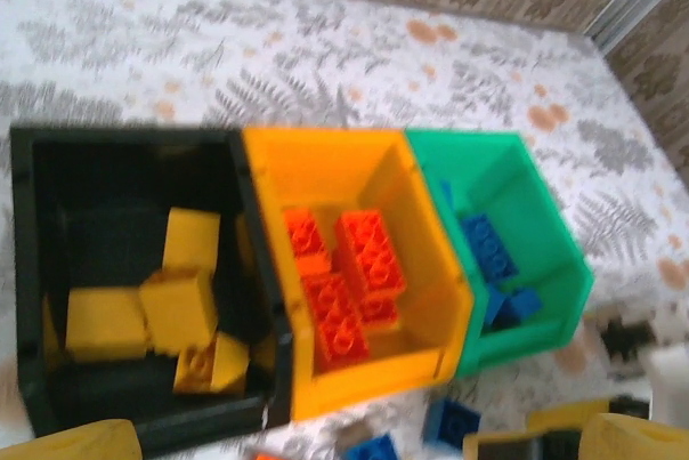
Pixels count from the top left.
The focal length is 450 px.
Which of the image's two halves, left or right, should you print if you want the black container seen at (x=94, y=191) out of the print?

Right

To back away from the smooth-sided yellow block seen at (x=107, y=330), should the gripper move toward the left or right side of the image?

Right

